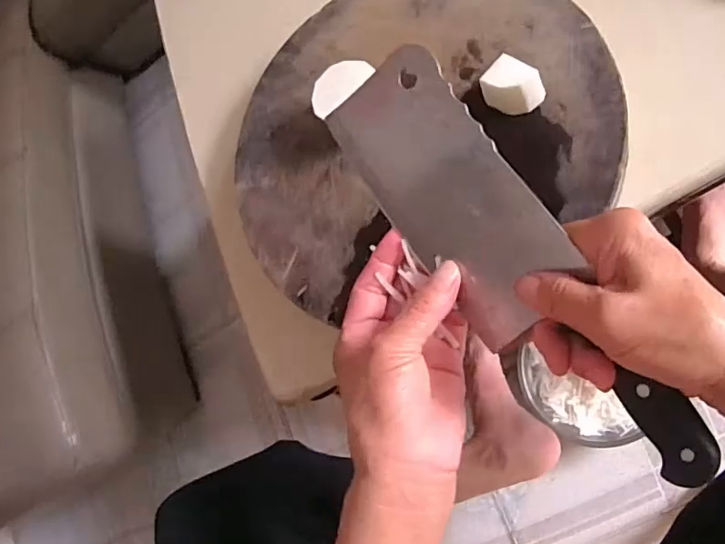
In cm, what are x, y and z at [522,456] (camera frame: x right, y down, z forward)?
(18.6, 21.5, 61.4)

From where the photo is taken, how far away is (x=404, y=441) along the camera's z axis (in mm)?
260

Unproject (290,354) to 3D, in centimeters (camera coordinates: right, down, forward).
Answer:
(-6.3, 7.1, 48.3)

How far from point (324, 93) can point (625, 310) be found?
271 millimetres

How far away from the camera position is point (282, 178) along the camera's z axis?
44.6cm

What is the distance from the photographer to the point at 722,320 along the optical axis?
19.5 cm

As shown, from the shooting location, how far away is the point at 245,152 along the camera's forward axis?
0.468 metres

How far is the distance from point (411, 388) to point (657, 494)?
2.162 feet

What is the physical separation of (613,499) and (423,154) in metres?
0.685

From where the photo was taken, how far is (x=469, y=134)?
272 millimetres

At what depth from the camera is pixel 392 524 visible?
25.8cm

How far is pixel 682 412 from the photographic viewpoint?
226 millimetres

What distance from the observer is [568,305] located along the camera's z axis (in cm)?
23.3

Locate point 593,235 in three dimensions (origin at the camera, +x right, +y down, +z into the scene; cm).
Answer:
(10.3, -1.8, 23.7)

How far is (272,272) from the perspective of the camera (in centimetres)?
43.2
